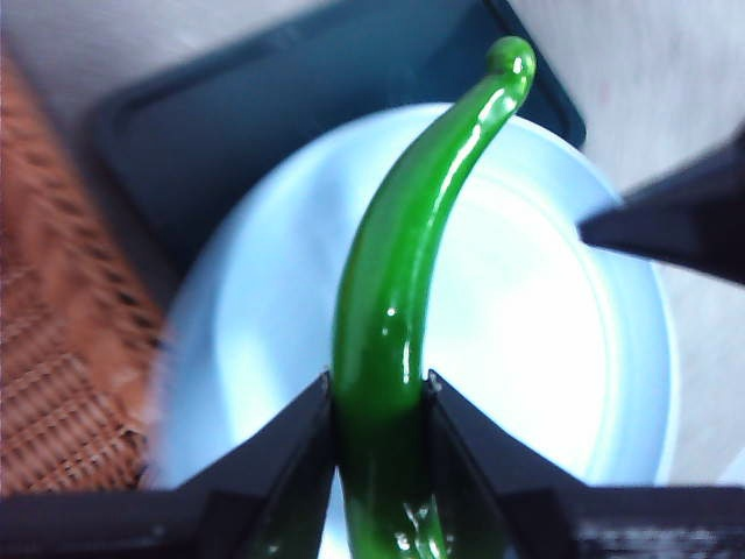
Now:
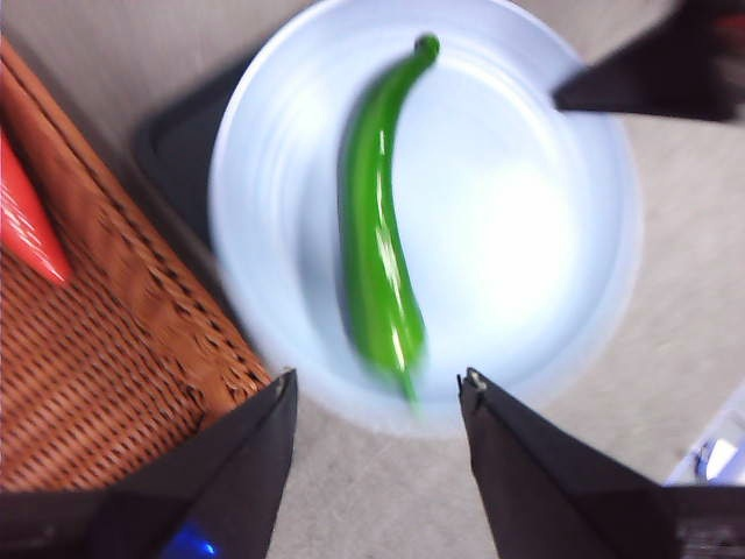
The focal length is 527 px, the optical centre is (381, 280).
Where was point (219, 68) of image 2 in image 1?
[208, 55]
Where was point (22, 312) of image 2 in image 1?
out of view
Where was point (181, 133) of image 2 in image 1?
[152, 122]
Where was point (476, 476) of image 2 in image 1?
on the gripper
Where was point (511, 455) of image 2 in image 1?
on the gripper
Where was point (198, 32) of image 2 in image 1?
[189, 9]
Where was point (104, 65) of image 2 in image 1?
[70, 27]
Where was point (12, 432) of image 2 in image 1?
out of view
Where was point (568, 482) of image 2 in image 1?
on the gripper
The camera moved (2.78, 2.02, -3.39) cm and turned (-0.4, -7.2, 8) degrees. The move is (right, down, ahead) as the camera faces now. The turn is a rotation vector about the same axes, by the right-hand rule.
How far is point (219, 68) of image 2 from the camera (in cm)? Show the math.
In image 1: (208, 55)
Lens distortion: small
Without the rotation = (208, 55) rotated by (0.4, 7.2, -8) degrees = (250, 80)
Disparity in x = 250 − 219 = 31 px
Pixels from centre = 250 − 381 = -131 px
Depth = (focal length × move right − pixels from centre × move ahead) / disparity = (527 × 2.78 − (-131) × (-3.39)) / 31 = (1465.06 − 444.09) / 31 = 1020.97 / 31 = 32.9 cm
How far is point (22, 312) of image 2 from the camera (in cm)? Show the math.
In image 1: out of view, so can't triangulate
Depth by eye ≈ 28.6 cm
